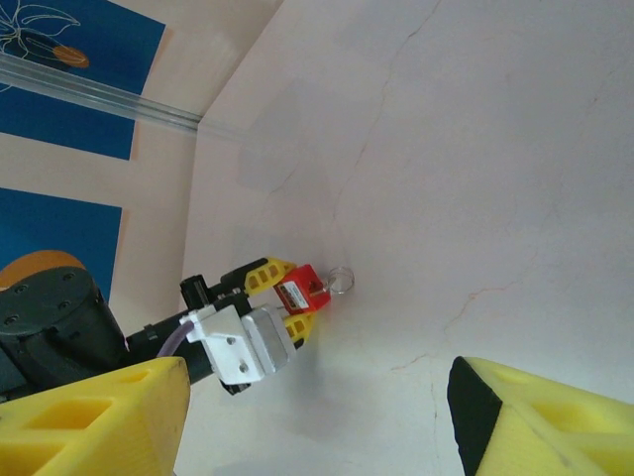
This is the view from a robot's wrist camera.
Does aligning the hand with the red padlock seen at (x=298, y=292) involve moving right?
no

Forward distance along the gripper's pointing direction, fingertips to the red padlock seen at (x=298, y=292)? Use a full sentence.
Measured along the approach axis, the fingertips are short of the red padlock seen at (x=298, y=292) by 8.4 in.

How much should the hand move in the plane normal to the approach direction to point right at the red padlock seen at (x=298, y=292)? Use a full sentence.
The in-plane displacement from the gripper axis to the red padlock seen at (x=298, y=292) amounts to 0.7 in left and 4.8 in down.

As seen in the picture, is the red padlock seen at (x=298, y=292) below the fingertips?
No.

